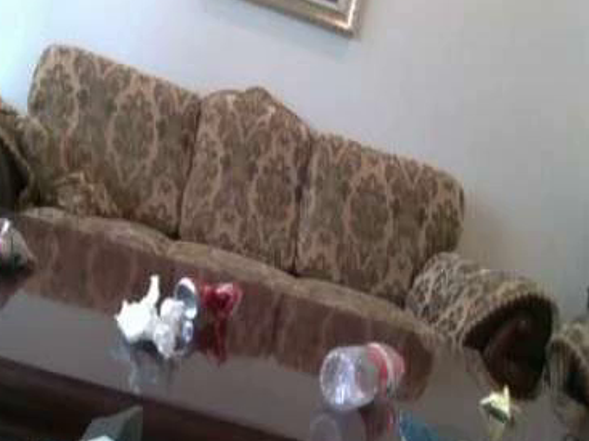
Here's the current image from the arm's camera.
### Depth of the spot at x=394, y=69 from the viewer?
About 2.77 m

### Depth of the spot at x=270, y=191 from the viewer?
About 2.38 m

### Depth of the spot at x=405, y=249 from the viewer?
About 2.45 m

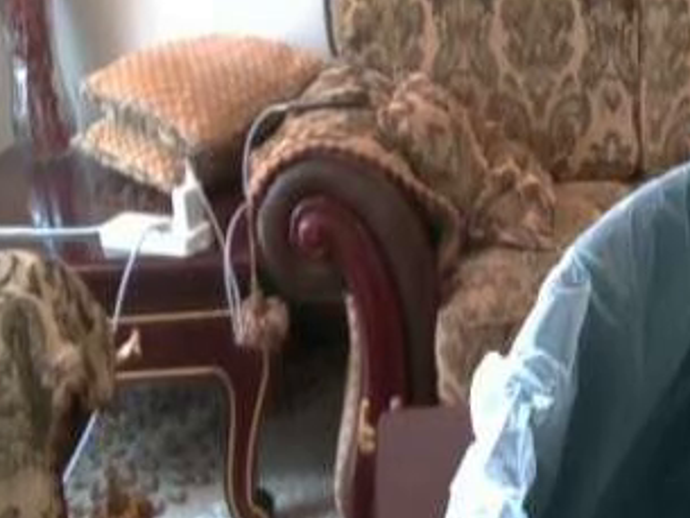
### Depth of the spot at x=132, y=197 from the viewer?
About 1.72 m

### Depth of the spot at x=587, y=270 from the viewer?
About 0.20 m

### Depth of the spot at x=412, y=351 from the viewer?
About 1.36 m

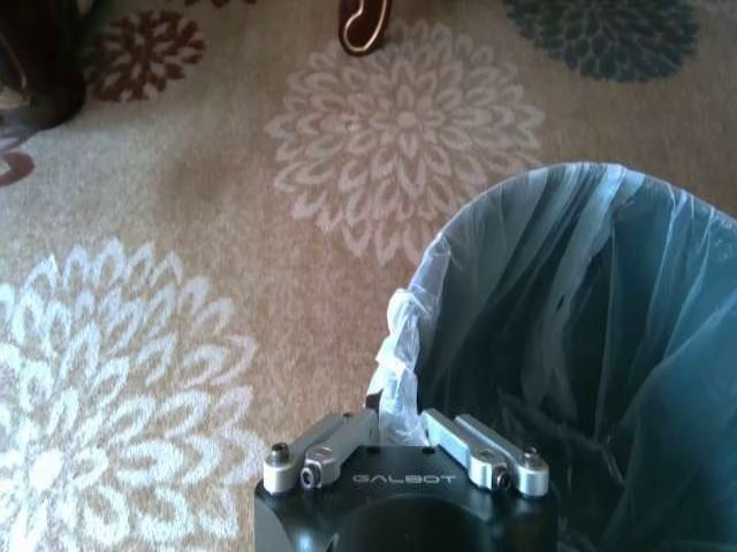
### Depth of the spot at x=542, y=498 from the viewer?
About 0.12 m

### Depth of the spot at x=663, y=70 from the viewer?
About 0.71 m

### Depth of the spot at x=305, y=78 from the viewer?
About 0.70 m

